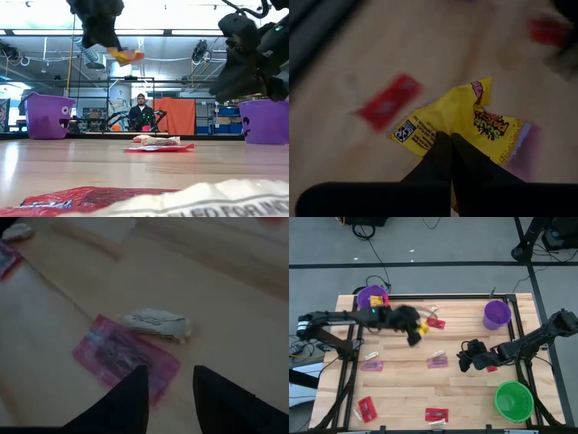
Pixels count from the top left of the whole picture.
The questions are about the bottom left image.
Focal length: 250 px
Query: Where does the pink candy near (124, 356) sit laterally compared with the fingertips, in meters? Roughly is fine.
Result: 0.03 left
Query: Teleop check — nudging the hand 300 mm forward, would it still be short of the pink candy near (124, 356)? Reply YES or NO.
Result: NO
